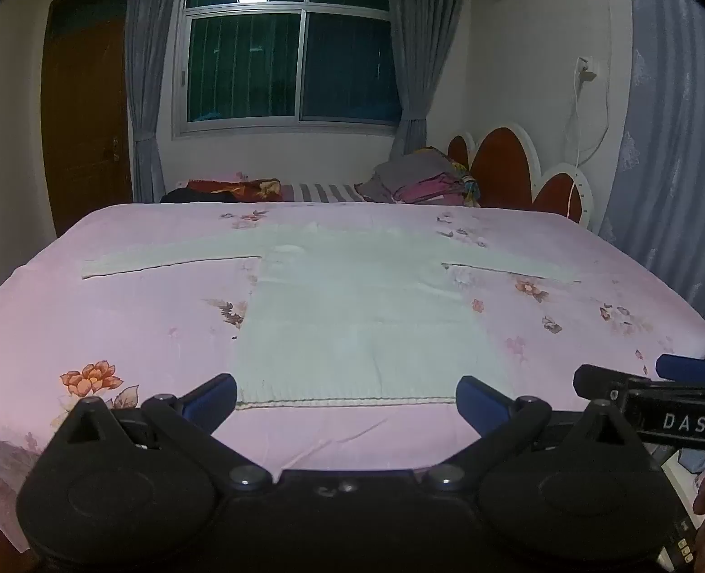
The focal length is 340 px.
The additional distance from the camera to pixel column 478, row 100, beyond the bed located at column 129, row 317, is 4 feet.
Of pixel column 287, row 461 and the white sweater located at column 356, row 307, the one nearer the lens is pixel column 287, row 461.
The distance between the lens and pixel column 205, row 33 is 5 feet.
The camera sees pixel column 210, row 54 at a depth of 5 feet.
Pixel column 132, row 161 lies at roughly 5 feet from the camera.
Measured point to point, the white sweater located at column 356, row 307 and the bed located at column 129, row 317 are 1 foot apart.
